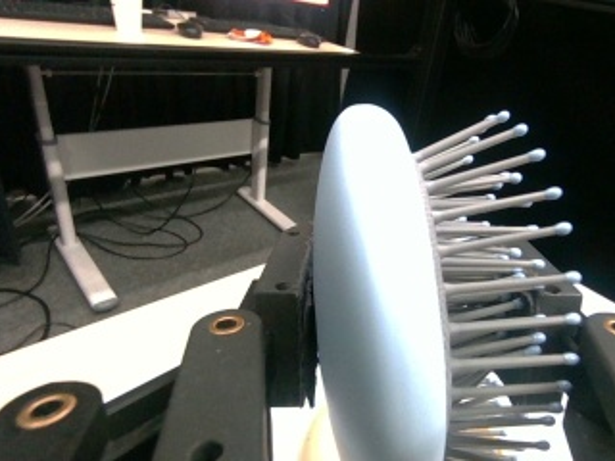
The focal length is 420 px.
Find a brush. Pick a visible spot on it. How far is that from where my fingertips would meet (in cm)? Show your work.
Where the fingertips would meet: at (397, 258), depth ≈ 11.4 cm
Brush: at (377, 296), depth ≈ 6.4 cm
Ahead = object depth − fingertip depth = 6.4 − 11.4 = -5.0 cm
Right of the fingertips ≈ -0.7 cm
Down from the fingertips ≈ 0.3 cm
Straight-line distance = √(ahead² + right² + down²) = √((-5.0)² + (-0.7)² + 0.3²) = 5.1 cm
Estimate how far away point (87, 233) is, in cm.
151.0
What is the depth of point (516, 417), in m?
0.078
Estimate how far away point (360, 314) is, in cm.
6.5
